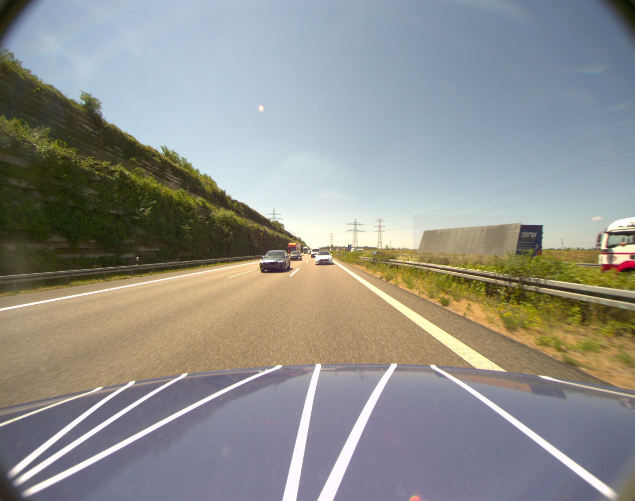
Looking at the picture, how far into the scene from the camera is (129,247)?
18958 mm

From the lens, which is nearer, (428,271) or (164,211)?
(428,271)

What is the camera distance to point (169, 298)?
8.37 m

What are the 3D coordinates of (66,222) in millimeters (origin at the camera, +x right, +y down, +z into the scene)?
(-15950, -1894, 14076)

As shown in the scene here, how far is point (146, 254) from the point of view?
21431mm

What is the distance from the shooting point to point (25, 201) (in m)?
12.6

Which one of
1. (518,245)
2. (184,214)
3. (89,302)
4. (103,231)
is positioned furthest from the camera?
(184,214)

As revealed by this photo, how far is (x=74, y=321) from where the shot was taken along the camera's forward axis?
225 inches

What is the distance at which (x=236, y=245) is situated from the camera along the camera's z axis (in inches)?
1690

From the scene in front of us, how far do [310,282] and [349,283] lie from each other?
6.78 feet

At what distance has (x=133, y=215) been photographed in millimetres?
19460

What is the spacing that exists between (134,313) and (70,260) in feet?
44.3

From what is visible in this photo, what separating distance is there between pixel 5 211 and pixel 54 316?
10805mm

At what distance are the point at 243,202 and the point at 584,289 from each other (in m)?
73.9

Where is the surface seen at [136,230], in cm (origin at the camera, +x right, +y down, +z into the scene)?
(-1591, -196, 1945)

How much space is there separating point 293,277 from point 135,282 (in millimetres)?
9253

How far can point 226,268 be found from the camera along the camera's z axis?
22516 millimetres

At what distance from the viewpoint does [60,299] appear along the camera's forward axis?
8.65 meters

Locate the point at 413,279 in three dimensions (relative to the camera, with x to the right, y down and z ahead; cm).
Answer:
(456, 128, 1072)

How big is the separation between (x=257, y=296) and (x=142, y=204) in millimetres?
20130

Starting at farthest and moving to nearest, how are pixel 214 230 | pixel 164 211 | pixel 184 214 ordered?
pixel 214 230 → pixel 184 214 → pixel 164 211

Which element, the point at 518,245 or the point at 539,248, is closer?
the point at 539,248

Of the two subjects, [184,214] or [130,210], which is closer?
[130,210]
